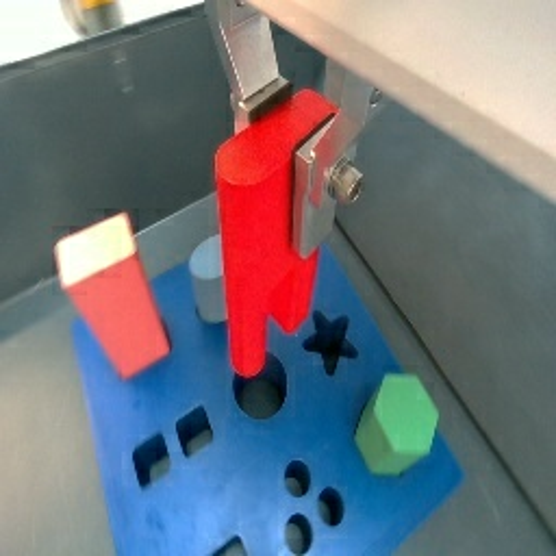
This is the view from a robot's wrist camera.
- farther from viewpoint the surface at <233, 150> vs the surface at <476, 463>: the surface at <476, 463>
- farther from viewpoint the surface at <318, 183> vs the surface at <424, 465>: the surface at <424, 465>
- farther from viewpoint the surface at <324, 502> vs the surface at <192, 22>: the surface at <192, 22>
